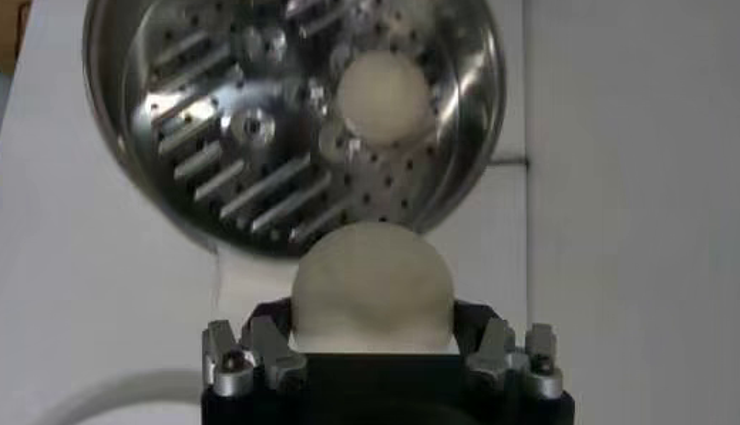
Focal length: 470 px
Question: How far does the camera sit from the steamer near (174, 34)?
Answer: Approx. 374 millimetres.

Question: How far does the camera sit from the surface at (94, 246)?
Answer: Approx. 462 millimetres.

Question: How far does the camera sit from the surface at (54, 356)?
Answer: Approx. 438 millimetres.

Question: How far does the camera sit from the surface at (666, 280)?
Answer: Approx. 383 millimetres.

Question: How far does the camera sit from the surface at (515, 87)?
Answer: Approx. 617 millimetres.

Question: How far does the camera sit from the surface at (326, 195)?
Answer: Approx. 384 millimetres.

